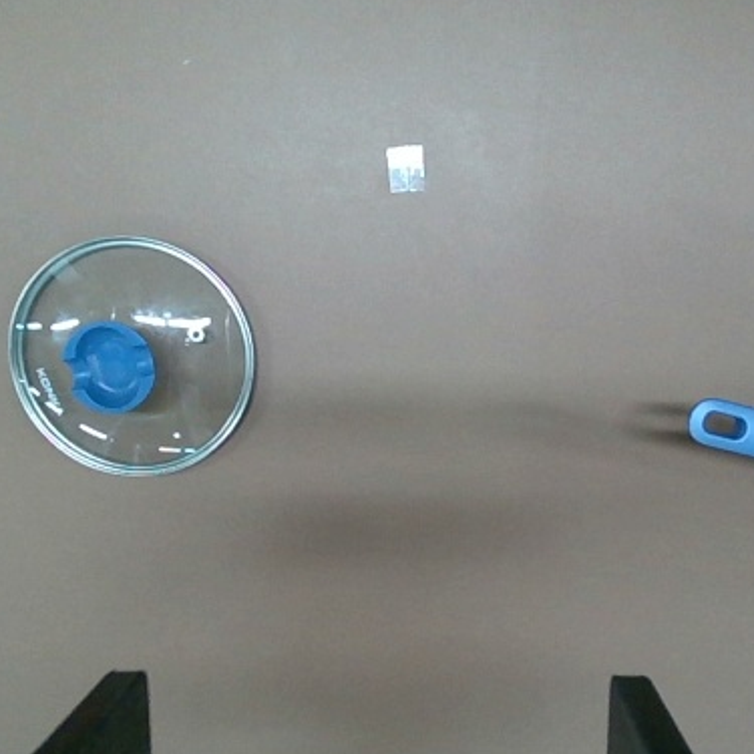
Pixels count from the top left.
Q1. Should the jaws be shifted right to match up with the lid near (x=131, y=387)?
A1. no

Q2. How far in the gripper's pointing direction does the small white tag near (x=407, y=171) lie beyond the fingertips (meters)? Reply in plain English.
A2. Projected onto the approach axis, the distance from the fingertips to the small white tag near (x=407, y=171) comes to 0.394 m.

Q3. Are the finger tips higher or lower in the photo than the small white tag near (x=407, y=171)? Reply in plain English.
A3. In the photo, the finger tips appear lower than the small white tag near (x=407, y=171).

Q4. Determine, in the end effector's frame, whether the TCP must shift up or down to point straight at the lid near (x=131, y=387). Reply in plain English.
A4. To aim directly at the lid near (x=131, y=387), the end effector must shift, in its own frame, up.

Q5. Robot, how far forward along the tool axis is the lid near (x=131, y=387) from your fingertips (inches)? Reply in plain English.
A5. Projected onto the approach axis, the distance from the fingertips to the lid near (x=131, y=387) comes to 13.9 in.

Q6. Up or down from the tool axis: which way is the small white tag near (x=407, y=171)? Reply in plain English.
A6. To aim directly at the small white tag near (x=407, y=171), the end effector must shift, in its own frame, up.

